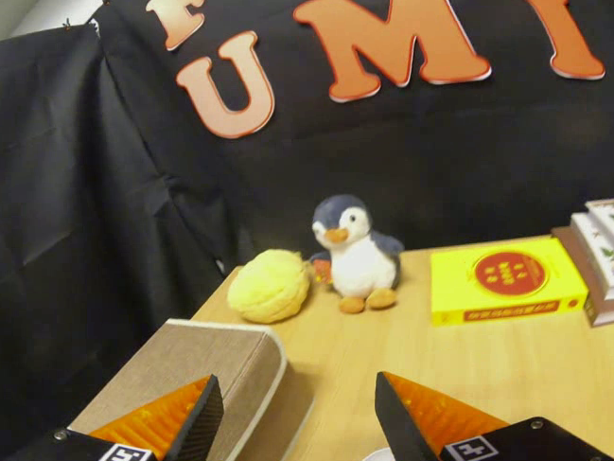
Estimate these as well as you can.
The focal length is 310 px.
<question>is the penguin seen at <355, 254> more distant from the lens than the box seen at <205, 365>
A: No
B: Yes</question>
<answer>B</answer>
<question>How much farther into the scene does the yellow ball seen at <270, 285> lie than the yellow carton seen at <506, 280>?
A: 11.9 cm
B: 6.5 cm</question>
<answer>A</answer>
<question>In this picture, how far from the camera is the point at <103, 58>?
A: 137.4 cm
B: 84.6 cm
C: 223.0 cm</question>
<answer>B</answer>
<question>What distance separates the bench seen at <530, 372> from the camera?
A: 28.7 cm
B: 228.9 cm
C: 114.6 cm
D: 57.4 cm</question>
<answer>A</answer>
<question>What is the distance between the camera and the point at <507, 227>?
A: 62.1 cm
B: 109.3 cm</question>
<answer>A</answer>
